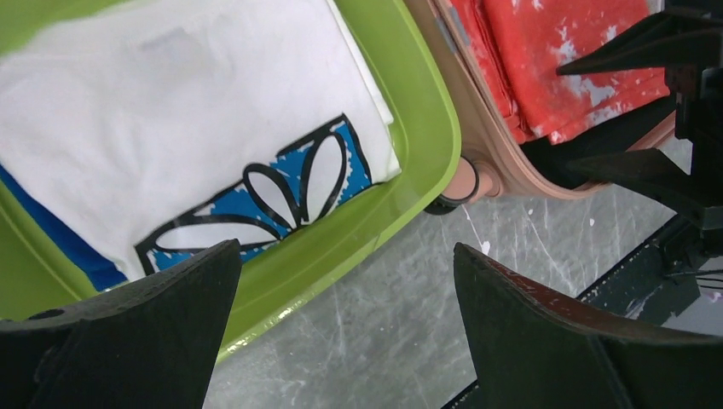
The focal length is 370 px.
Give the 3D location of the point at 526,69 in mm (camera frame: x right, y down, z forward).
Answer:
(154, -127, 338)

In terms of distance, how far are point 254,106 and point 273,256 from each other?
0.131 meters

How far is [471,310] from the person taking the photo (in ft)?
0.410

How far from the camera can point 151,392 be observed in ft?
0.284

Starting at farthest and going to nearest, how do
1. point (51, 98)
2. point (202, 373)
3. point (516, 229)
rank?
point (516, 229) → point (51, 98) → point (202, 373)

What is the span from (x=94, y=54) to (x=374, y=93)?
22.0 centimetres

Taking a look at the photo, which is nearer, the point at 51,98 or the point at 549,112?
the point at 51,98

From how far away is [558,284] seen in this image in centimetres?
46.7

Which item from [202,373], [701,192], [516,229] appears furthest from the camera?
[516,229]

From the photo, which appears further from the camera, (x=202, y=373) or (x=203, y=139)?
(x=203, y=139)

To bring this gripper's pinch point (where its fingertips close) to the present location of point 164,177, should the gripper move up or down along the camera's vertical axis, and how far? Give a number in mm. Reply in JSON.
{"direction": "up", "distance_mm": 40}

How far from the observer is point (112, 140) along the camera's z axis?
25.9 centimetres

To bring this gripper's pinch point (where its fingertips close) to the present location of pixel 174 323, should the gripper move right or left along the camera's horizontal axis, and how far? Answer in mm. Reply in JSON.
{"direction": "left", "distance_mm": 43}

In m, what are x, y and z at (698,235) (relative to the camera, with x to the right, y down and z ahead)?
(0.508, 0.043, 0.546)

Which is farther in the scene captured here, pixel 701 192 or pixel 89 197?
pixel 701 192

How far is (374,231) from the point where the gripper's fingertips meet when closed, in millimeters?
160

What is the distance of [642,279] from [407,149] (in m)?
0.417

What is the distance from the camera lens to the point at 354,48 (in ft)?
1.097

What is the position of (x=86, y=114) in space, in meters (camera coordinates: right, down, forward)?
(-0.189, -0.064, 0.251)

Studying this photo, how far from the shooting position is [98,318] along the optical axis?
72mm

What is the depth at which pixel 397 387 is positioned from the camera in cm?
38.8

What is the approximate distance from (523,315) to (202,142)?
0.270 m

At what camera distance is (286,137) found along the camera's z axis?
0.316m

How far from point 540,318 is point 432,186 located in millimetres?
243

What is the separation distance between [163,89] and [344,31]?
6.30 inches

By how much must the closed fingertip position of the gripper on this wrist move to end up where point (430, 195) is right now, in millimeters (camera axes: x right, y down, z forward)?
(66, -27, 164)

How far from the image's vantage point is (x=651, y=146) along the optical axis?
365 millimetres
